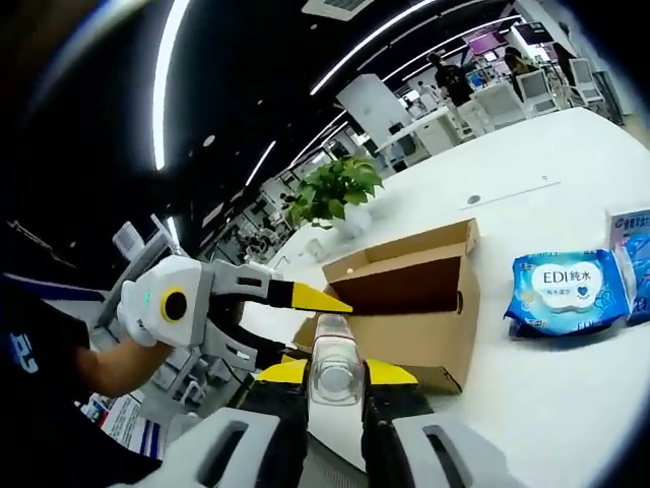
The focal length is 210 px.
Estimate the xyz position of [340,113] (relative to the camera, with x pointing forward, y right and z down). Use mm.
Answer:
(4841, 153, -4026)

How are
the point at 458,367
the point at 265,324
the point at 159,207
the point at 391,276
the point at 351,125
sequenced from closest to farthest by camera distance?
the point at 458,367 → the point at 391,276 → the point at 265,324 → the point at 159,207 → the point at 351,125

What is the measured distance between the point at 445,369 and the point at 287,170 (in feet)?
20.325

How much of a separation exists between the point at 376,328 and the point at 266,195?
234.52 inches

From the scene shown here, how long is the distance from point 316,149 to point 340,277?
5865mm

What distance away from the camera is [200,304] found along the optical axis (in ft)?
0.506

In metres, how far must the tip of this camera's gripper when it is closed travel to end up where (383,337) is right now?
0.254

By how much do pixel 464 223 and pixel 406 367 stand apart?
0.990 feet

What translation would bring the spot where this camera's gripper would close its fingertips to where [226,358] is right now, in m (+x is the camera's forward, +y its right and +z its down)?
(0.033, -0.108, 0.032)

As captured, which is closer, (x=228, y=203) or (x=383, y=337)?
(x=383, y=337)

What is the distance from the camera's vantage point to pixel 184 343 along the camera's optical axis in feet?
0.453

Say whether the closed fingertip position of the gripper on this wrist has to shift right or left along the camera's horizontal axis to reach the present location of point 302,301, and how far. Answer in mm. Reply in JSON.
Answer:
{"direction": "left", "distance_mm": 37}

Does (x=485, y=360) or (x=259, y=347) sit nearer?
(x=259, y=347)

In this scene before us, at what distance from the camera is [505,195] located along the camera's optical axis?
1.205 feet

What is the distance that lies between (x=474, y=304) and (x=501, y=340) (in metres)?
0.064

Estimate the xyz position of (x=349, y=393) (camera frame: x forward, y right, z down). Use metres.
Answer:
(0.088, 0.007, 0.063)

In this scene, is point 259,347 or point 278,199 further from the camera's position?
point 278,199

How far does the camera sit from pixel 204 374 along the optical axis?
1772mm

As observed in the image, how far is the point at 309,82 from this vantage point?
314.0 cm

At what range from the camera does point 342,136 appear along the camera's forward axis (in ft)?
17.190

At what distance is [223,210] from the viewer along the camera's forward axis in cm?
539.3

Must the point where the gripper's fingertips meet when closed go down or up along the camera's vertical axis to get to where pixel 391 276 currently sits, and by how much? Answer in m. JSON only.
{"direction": "up", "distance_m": 0.031}

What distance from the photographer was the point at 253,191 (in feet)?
18.241

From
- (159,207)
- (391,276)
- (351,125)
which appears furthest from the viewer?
(351,125)

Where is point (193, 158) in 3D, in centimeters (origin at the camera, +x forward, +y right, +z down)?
(261.9, -229.0, -166.9)

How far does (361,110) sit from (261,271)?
5913 millimetres

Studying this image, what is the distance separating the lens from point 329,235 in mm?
1107
